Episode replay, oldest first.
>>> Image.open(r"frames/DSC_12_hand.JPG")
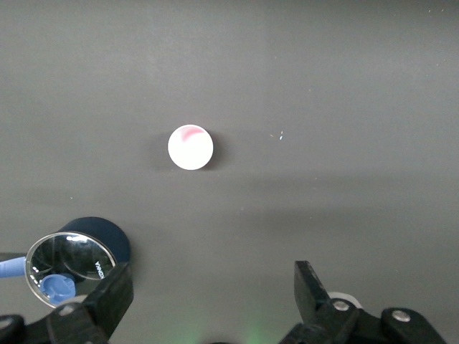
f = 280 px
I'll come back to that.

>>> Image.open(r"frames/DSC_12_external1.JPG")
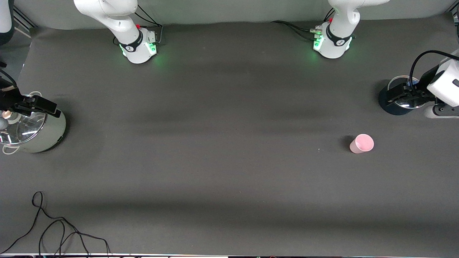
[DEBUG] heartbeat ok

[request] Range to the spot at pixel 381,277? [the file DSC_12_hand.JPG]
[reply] 24.8 inches
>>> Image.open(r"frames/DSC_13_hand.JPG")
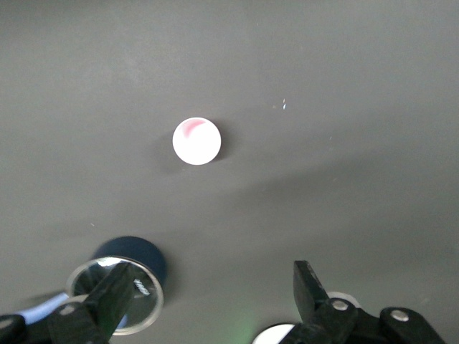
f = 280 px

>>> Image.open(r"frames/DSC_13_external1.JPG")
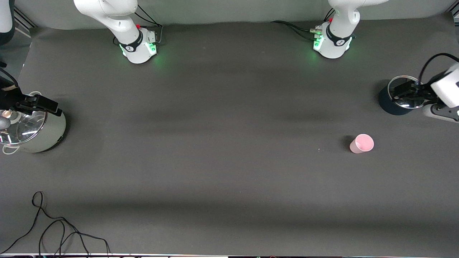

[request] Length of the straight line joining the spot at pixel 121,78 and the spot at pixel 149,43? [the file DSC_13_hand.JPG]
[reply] 3.1 inches
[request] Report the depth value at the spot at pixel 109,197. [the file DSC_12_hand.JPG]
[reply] 22.6 inches
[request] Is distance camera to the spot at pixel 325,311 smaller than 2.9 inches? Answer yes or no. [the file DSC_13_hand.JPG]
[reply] no
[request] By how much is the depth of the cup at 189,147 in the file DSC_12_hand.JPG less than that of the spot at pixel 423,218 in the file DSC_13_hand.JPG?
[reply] 3.6 inches
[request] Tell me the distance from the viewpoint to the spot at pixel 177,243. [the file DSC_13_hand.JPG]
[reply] 23.1 inches
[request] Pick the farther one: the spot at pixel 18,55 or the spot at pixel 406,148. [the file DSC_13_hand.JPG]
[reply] the spot at pixel 406,148
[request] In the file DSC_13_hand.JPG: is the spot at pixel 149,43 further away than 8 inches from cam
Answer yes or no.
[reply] yes
